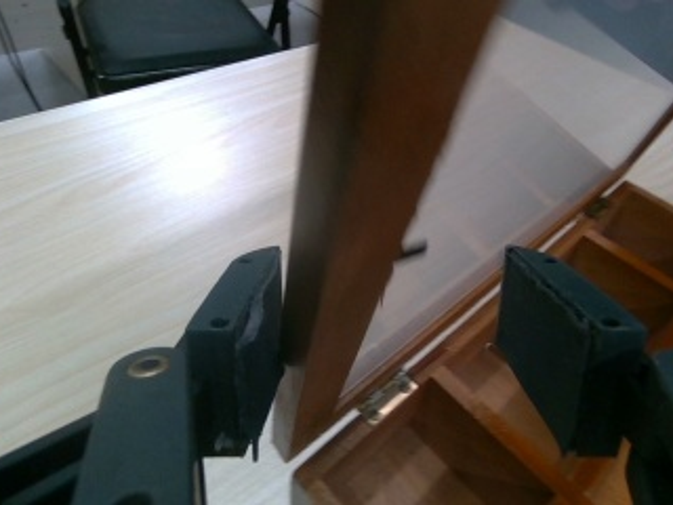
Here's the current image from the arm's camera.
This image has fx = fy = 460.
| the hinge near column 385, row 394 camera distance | 16.5 cm |
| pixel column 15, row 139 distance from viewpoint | 33.4 cm |
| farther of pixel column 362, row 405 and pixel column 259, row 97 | Pixel column 259, row 97 |
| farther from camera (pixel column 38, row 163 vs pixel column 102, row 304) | Pixel column 38, row 163 |
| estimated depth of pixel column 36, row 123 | 34.9 cm |
